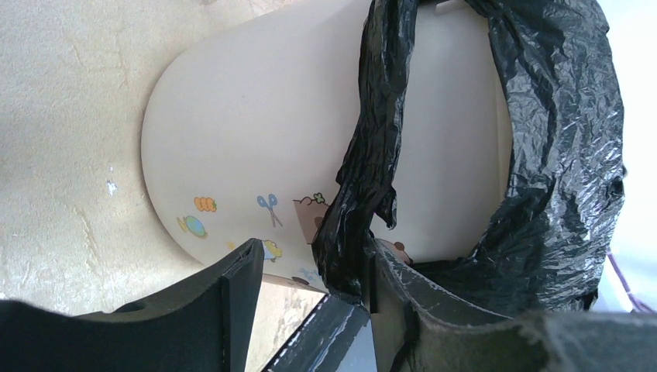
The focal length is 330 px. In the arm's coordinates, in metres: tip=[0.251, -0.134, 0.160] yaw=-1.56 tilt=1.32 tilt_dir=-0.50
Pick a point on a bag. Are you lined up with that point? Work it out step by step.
Bag: at (530, 267)
Where the gripper would land, going straight down: (316, 245)
Offset right in the picture: about 0.020 m
Offset up in the picture: about -0.009 m
Picture right, in the arm's axes = (cos(yaw), sin(yaw)) = (cos(-1.56), sin(-1.56)) = (0.011, -1.000)
Picture up, in the arm's axes = (-sin(yaw), cos(yaw)) = (1.000, 0.011)
Move = offset right * picture right + offset up * picture up = 0.020 * (0.011, -1.000) + (-0.009) * (1.000, 0.011) = (-0.009, -0.020) m
New position = tip + move = (0.251, -0.134) + (-0.009, -0.020) = (0.242, -0.154) m
Distance to move = sqrt((-0.009)^2 + (-0.020)^2) = 0.022 m
Lined up (within 0.02 m)? 0.022 >= 0.02, so no
